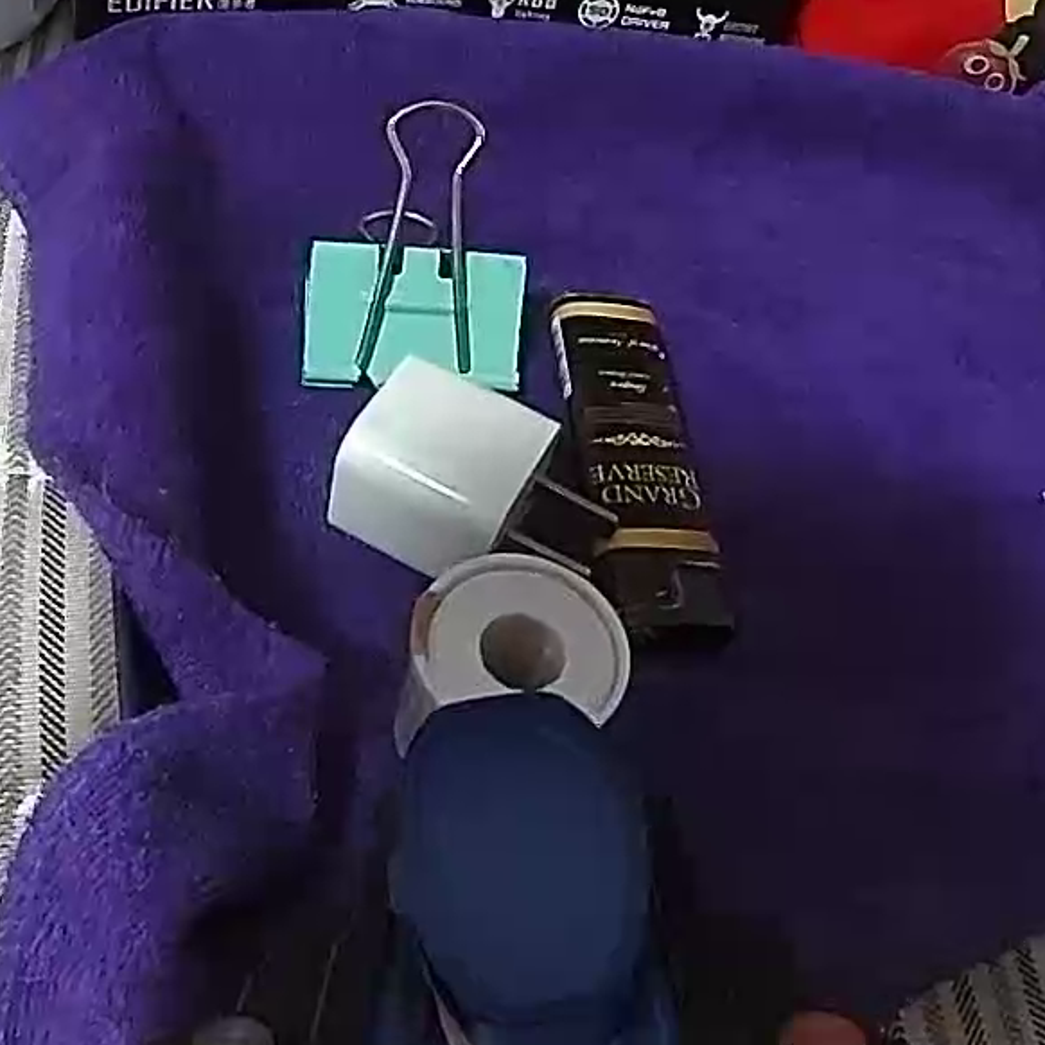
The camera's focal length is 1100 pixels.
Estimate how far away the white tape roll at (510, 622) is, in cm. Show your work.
Real size ≈ 3.0 cm
Opposite edges: (410, 658), (621, 628)
Size in pixels = √((621 − 410)² + (658 − 628)²) = 213 px
Distance = focal length × real size ÷ size in pixels = 1100 × 3.0 ÷ 213 = 15.5 cm
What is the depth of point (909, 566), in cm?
21.2
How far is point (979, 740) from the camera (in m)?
0.193
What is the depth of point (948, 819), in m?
0.182
